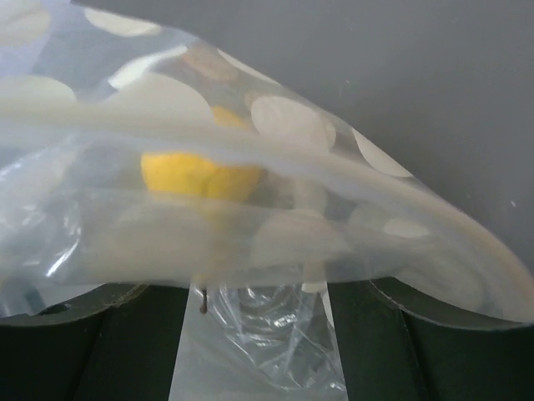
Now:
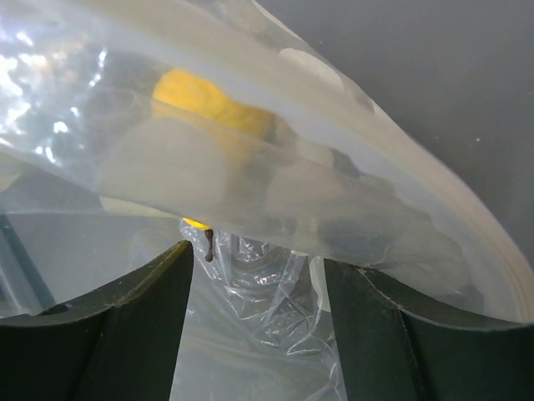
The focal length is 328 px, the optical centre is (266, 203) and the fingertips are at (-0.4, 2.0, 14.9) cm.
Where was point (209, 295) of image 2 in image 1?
[223, 346]
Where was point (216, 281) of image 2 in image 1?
[228, 329]
